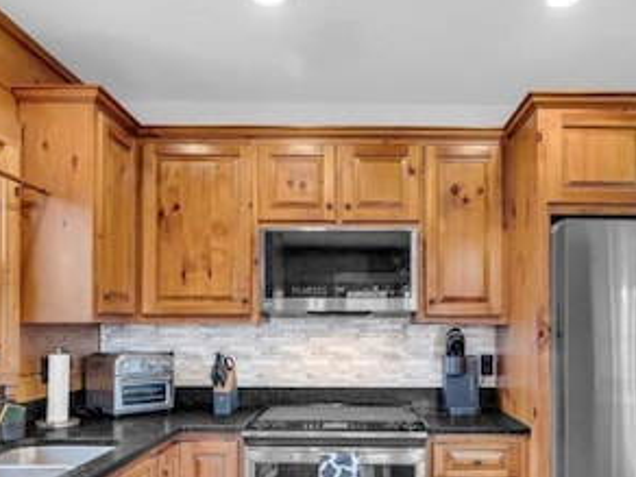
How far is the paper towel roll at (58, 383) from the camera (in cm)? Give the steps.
Edge pixels: (59, 349), (57, 427)
Real size: about 33.0 cm
Size in the image = sqrt((59 - 57)^2 + (427 - 349)^2) = 78 px
Focal length: about 600 px
Depth = focal length * real size / size in the image = 600 * 33.0 / 78 = 253.8 cm
